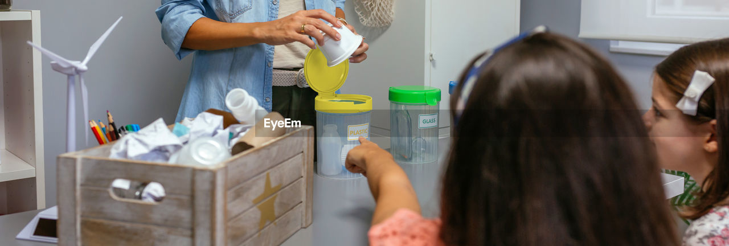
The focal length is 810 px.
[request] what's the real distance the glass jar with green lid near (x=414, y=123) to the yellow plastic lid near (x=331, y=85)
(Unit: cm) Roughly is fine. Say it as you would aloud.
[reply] Nineteen centimetres.
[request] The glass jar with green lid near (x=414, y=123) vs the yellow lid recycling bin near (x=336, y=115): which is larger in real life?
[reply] The yellow lid recycling bin.
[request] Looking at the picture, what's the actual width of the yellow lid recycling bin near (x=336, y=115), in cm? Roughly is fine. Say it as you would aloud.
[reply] Eleven centimetres.
